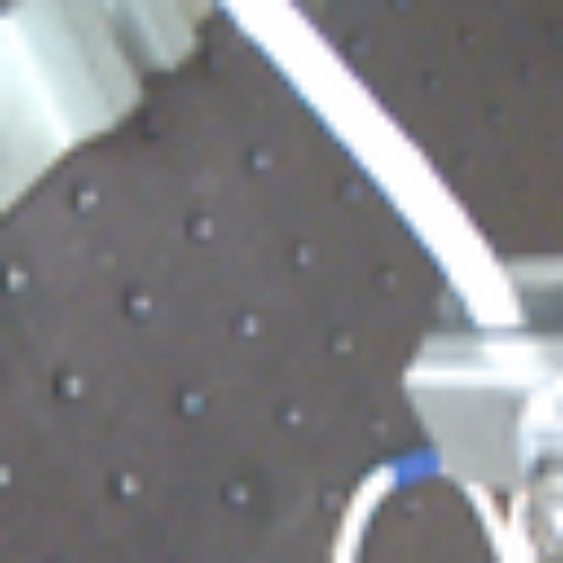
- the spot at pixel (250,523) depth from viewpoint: 0.26 m.
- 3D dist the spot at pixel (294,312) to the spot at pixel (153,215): 0.05 m.
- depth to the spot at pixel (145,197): 0.24 m.
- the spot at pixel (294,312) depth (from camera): 0.27 m.
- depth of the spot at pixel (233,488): 0.26 m.
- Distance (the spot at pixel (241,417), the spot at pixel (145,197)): 0.05 m.
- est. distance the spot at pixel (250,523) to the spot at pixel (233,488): 0.01 m.
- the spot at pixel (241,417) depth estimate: 0.26 m.
